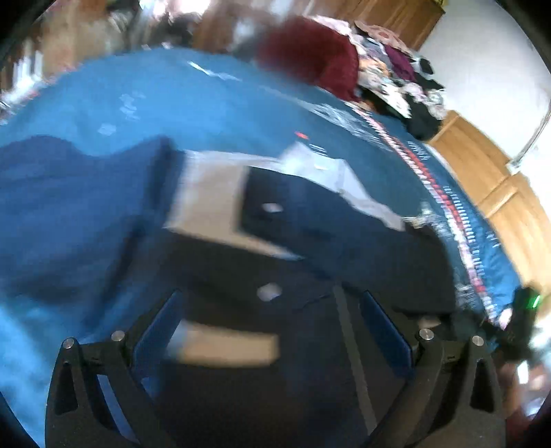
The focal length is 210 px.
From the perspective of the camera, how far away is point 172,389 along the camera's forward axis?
0.341ft

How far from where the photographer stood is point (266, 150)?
1.064ft

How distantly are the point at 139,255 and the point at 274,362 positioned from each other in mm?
143

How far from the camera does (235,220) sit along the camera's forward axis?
21.7cm

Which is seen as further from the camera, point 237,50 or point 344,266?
point 237,50

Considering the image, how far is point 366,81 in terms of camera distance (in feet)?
3.568

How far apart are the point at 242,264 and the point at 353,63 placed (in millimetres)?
1438

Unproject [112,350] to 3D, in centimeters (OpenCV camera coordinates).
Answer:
(-5.9, 4.4, 4.9)

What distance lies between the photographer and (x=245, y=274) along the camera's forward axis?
0.187 metres

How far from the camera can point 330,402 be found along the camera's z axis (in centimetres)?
13.5

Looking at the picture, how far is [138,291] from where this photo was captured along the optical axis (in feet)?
0.442

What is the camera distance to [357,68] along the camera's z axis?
1013 millimetres

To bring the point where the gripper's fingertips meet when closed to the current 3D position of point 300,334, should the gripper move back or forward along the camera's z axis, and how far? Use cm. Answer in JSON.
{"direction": "forward", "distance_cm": 4.3}

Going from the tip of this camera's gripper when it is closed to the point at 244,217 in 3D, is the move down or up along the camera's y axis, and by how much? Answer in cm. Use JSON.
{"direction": "up", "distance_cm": 4.7}

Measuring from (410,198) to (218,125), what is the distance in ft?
1.609

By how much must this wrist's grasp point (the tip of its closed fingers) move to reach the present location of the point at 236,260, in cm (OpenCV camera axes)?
(-3.5, -0.7, 6.1)

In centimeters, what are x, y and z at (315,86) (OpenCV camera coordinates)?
(22.5, -79.7, 97.2)

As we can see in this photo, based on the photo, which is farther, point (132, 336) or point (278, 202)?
point (278, 202)

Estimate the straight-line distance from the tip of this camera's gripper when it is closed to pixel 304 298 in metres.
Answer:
0.079

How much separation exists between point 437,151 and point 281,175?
55.18 inches

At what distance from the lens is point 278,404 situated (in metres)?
0.126

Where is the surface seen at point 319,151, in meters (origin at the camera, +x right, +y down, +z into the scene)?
(0.089, -0.158, 0.407)

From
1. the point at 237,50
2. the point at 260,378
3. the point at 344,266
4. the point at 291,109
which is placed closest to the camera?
the point at 260,378

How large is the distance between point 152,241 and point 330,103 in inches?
36.32

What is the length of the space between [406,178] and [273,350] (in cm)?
63.8

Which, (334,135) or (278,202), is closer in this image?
(278,202)

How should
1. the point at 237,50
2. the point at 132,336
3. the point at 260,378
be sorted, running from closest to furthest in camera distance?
1. the point at 132,336
2. the point at 260,378
3. the point at 237,50
